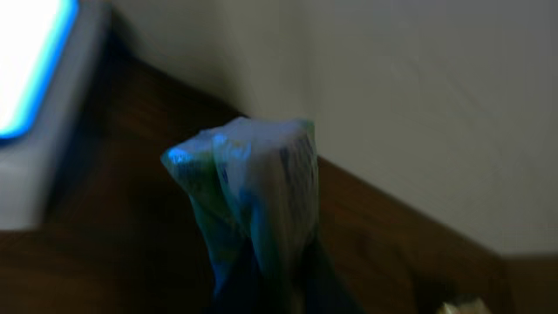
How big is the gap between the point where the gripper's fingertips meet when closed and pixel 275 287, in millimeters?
16

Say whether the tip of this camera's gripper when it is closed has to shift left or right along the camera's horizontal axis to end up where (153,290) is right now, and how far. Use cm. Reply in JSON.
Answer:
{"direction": "left", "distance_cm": 8.1}

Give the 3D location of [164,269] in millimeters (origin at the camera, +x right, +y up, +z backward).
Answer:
(-77, -77, -192)

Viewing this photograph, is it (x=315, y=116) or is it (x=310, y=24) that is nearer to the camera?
(x=310, y=24)

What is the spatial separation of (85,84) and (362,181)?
29.9 cm

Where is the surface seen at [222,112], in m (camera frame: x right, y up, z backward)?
(-0.050, 0.040, -0.265)

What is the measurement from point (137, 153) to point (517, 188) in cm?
38.6

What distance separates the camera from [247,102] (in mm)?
256

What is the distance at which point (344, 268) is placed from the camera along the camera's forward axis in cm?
29.6

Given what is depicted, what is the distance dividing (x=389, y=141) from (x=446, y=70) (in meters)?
0.090

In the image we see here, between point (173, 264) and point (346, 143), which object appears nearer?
point (173, 264)

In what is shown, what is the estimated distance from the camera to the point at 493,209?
36.6 cm

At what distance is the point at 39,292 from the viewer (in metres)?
0.151

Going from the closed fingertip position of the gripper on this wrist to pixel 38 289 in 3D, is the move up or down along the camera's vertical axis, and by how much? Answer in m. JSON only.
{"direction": "down", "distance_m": 0.037}

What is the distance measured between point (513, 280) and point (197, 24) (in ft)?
2.265

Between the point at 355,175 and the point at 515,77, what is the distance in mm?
182

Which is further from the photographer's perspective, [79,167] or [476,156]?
[476,156]

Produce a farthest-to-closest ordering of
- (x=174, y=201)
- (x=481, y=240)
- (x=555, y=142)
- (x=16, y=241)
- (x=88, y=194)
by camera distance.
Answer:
(x=481, y=240)
(x=555, y=142)
(x=174, y=201)
(x=88, y=194)
(x=16, y=241)

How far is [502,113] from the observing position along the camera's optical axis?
0.712 feet

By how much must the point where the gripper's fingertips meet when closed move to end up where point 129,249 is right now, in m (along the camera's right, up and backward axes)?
(-0.096, -0.026, -0.089)

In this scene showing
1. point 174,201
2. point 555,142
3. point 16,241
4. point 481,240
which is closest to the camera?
point 16,241

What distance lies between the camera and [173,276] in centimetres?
19.4

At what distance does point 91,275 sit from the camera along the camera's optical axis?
0.167 metres

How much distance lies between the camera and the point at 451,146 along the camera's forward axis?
0.258 meters

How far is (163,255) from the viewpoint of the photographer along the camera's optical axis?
19.5 centimetres

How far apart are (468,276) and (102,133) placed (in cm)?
54.7

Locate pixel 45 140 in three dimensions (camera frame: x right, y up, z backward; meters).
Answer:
(-0.141, 0.009, -0.171)
